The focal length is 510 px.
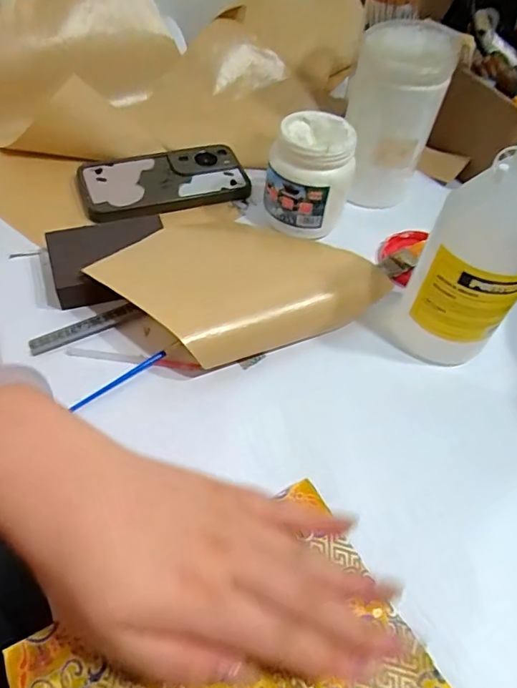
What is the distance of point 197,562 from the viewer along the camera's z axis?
0.757 feet

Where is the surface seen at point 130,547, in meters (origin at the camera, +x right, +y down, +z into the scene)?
(-0.057, 0.091, 0.227)

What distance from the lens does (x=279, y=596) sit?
0.235m

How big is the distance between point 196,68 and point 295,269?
1.049 ft

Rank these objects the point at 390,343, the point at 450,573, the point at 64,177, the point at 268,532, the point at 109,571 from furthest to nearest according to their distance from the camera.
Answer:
the point at 64,177 → the point at 390,343 → the point at 450,573 → the point at 268,532 → the point at 109,571

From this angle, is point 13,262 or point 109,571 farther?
point 13,262

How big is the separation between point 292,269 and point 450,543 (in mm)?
232

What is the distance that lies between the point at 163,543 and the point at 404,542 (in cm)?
16.1

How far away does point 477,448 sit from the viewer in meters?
0.359

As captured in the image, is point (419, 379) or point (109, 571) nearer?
point (109, 571)

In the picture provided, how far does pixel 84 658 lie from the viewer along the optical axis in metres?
0.258

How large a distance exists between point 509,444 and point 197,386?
0.750 ft

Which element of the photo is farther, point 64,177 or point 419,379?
point 64,177

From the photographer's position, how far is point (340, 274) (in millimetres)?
411

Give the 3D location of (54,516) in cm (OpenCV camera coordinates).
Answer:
(-9.2, 7.8, 23.0)

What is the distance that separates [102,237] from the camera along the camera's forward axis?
0.419m

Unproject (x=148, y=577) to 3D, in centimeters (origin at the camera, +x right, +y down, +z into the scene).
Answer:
(-4.8, 10.2, 22.2)

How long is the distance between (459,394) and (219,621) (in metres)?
0.252

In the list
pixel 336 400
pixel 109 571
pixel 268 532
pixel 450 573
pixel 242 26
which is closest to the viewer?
pixel 109 571

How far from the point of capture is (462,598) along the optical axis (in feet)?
0.981

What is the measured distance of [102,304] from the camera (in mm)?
413

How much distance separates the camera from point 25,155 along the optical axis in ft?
1.731

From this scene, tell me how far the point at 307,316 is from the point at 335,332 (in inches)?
1.27
